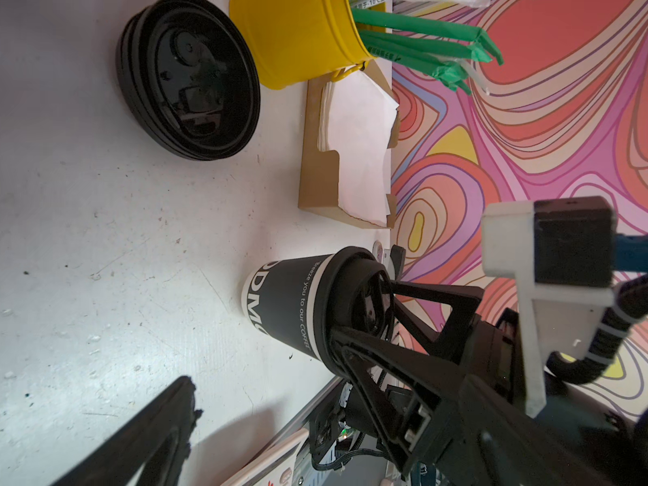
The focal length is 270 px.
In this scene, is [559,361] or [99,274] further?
[99,274]

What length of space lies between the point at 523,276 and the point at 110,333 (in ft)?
0.783

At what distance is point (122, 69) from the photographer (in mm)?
166

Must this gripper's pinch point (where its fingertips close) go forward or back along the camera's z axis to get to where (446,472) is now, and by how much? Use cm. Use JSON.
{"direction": "forward", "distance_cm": 5.2}

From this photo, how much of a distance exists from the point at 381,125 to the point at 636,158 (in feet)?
1.492

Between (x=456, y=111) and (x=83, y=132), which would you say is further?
(x=456, y=111)

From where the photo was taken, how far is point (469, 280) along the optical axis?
2.036 feet

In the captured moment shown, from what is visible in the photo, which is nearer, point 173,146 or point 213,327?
point 173,146

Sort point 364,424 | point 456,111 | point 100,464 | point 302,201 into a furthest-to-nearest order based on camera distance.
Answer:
1. point 456,111
2. point 364,424
3. point 302,201
4. point 100,464

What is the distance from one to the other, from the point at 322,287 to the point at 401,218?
554 mm

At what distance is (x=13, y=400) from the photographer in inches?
5.61

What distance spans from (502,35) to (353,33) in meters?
0.563

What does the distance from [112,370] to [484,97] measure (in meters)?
0.737

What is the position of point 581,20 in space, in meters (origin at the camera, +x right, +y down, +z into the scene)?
(0.481, -0.390, 0.498)

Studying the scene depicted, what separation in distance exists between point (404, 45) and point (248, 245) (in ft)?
0.688

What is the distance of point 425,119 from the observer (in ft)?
2.148

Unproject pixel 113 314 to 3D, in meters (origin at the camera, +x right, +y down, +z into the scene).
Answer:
(-0.136, 0.043, 0.177)

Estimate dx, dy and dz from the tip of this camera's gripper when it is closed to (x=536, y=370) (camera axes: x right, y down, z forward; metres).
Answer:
(0.101, 0.008, 0.034)

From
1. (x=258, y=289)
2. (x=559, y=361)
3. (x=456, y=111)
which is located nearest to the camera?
(x=559, y=361)

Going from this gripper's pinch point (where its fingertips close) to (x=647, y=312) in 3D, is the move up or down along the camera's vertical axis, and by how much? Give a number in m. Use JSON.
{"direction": "up", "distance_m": 0.022}

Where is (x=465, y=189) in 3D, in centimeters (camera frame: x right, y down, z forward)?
(32.2, -11.4, 61.4)

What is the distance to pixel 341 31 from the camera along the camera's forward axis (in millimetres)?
211

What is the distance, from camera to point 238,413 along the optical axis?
0.270 meters

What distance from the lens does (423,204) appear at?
667 mm

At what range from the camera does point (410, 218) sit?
2.251ft

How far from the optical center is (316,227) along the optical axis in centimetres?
37.3

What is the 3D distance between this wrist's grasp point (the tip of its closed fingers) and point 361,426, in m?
0.386
